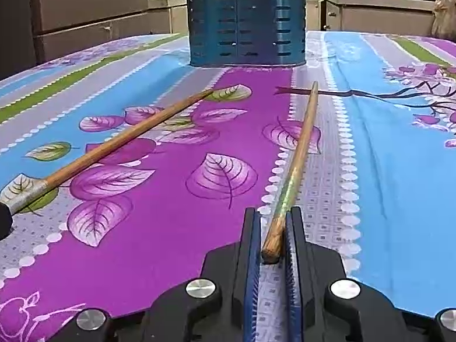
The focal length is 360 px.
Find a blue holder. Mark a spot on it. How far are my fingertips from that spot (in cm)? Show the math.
Where the fingertips would meet: pixel (273, 225), depth ≈ 12.9 cm
Blue holder: pixel (246, 7), depth ≈ 39.3 cm
Forward = object depth − fingertip depth = 39.3 − 12.9 = 26.4 cm
Right of the fingertips ≈ -2.8 cm
Down from the fingertips ≈ -17.0 cm
Total distance = √(forward² + right² + down²) = √(26.4² + (-2.8)² + (-17.0)²) = 31.5 cm
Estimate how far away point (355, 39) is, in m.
0.616
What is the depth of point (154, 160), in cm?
19.0
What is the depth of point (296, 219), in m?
0.116
